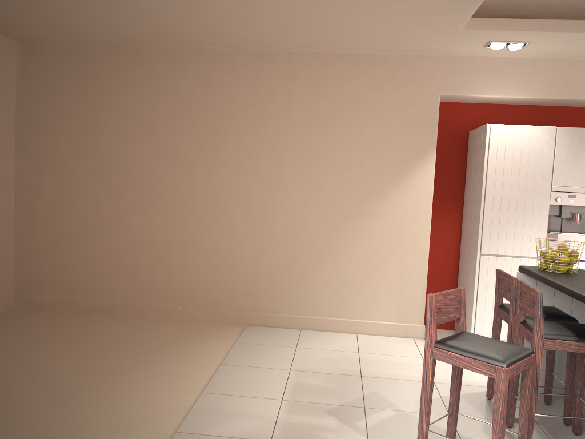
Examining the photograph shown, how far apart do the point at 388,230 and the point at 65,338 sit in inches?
135

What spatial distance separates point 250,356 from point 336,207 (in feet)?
5.98

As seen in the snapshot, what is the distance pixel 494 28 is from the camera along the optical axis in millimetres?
4392

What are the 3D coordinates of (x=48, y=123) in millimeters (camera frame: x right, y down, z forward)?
(-2750, -1044, 5704)

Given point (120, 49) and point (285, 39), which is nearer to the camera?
point (285, 39)

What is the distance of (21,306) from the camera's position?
19.2 ft

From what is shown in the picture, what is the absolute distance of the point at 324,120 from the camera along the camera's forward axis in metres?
5.41

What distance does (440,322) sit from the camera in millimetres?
2889

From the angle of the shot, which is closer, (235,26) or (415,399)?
(415,399)

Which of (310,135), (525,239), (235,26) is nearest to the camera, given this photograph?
(235,26)

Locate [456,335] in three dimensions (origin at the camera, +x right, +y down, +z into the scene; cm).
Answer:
(94, 69, 292)

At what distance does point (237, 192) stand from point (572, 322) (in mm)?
3402

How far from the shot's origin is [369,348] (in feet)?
16.5

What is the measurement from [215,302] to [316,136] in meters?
2.14

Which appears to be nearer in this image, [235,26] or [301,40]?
[235,26]

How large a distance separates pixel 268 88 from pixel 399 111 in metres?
1.41

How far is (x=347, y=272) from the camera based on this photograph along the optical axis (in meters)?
5.49

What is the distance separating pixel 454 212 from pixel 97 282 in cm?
414

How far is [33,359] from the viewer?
4315 millimetres

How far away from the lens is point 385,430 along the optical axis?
3357 mm

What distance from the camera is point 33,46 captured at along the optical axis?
223 inches

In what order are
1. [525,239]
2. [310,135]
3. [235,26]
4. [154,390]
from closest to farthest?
[154,390] → [235,26] → [525,239] → [310,135]

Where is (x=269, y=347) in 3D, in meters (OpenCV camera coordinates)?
(-0.22, 1.27, 4.88)
